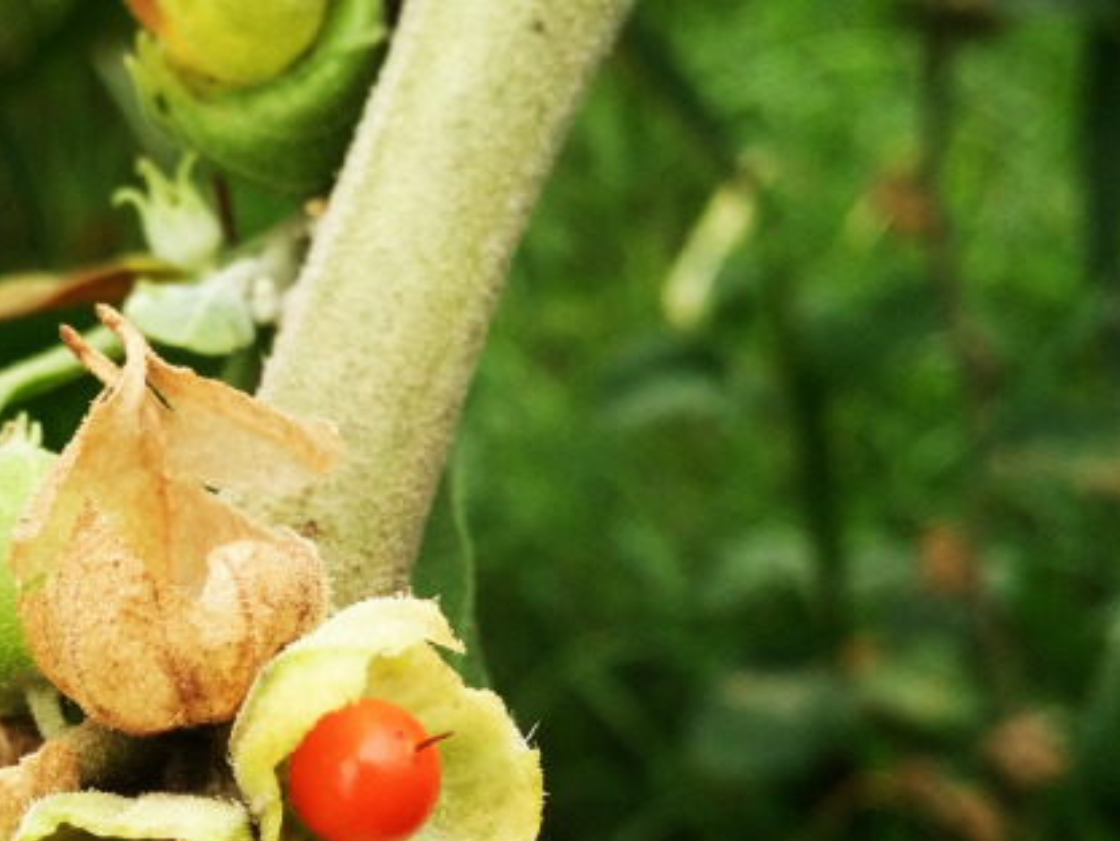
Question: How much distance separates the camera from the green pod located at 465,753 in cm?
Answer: 11.8

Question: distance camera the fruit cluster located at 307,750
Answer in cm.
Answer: 11.4

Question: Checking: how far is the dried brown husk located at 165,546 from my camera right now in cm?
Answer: 11.6

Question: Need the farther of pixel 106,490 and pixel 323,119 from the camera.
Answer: pixel 323,119

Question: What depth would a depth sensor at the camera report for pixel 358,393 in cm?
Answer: 12.5

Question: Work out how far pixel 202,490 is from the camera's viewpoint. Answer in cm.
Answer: 11.6

